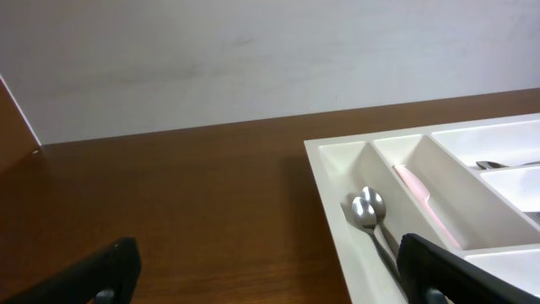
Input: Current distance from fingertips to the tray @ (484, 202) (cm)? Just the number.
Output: 28.9
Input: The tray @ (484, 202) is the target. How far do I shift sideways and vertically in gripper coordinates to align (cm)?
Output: 22.1 to the right / 9.7 down
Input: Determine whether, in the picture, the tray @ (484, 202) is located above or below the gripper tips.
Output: above
